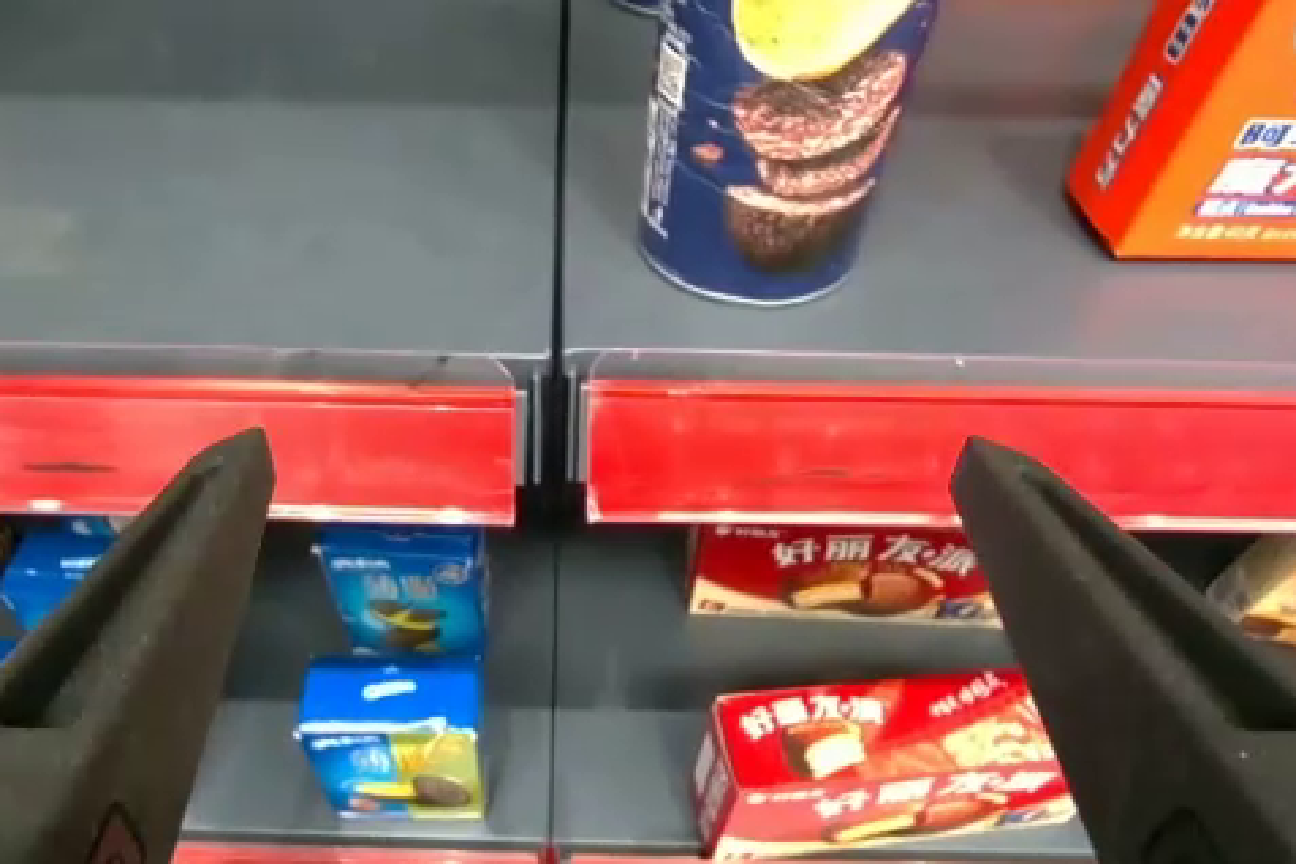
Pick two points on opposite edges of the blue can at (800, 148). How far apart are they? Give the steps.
Physical size ≈ 6.2 cm
Edge pixels: (646, 134), (884, 156)
Size in pixels = √((884 - 646)² + (156 - 134)²) = 239 px
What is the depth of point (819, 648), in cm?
61.7
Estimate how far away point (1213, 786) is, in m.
0.075
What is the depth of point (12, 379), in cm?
24.2
